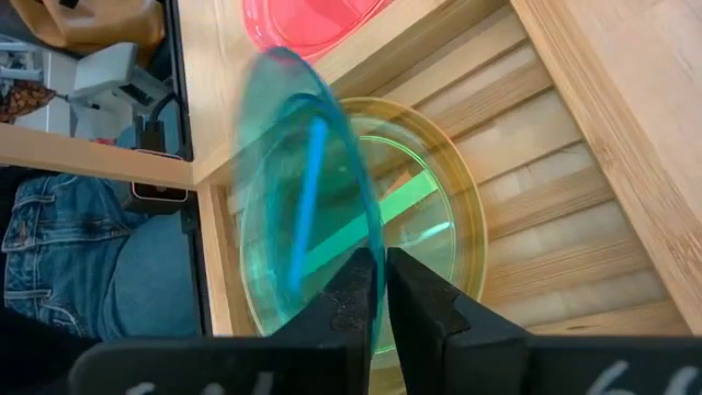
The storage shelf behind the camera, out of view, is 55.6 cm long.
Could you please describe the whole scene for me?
A black gripper is holding a translucent teal plate above a wooden slatted rack or tray, where a translucent yellow plate is lying. Part of a pinkish-red object is visible at the top. On the left, someone in blue jeans can be seen near some grey and black equipment.
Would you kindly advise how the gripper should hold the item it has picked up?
Grip it firmly by the rim, but gently enough not to bend or crack it.
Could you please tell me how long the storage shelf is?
55.6 cm
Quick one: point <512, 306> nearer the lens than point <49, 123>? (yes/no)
yes
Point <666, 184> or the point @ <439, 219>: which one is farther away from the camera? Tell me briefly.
I'd go with the point @ <439, 219>.
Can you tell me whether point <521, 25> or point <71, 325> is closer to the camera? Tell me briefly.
Looks like point <521, 25>.
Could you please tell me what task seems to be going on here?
Moving plates at a wooden rack
